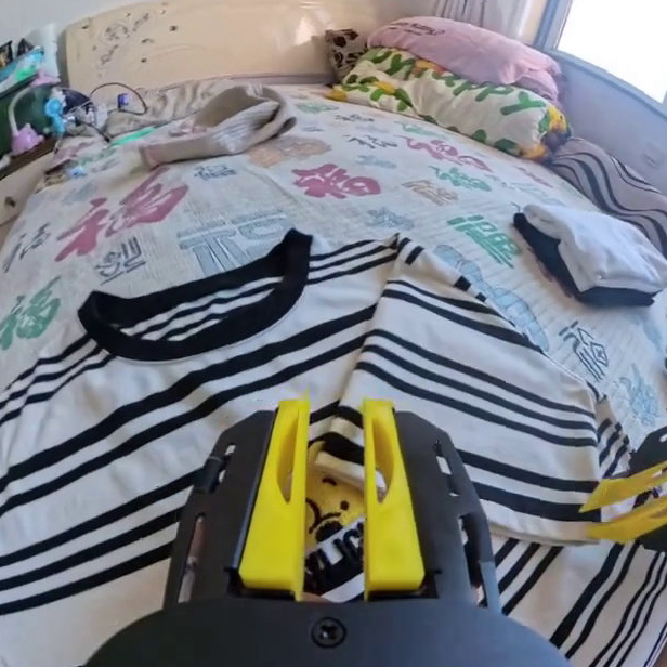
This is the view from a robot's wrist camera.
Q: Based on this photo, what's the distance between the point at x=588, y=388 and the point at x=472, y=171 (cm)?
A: About 54.3 centimeters.
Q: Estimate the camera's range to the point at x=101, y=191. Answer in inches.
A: About 18.2 inches.
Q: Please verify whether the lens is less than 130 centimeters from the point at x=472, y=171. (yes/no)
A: Yes.
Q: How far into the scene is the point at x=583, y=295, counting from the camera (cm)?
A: About 33.4 centimeters.
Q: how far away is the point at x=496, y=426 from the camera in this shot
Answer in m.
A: About 0.208 meters.
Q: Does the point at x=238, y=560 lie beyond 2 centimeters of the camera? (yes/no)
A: Yes.
